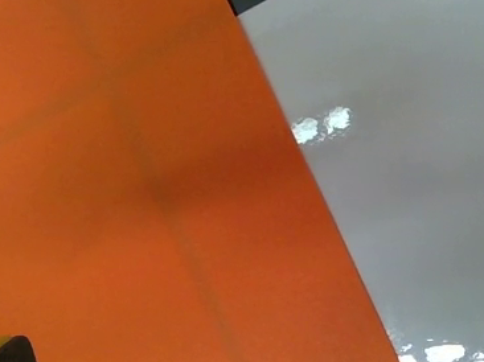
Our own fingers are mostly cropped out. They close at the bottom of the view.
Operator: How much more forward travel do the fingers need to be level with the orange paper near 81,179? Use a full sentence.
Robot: Projected onto the approach axis, the distance from the fingertips to the orange paper near 81,179 comes to 4.4 centimeters.
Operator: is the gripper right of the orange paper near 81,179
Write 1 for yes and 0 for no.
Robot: 1
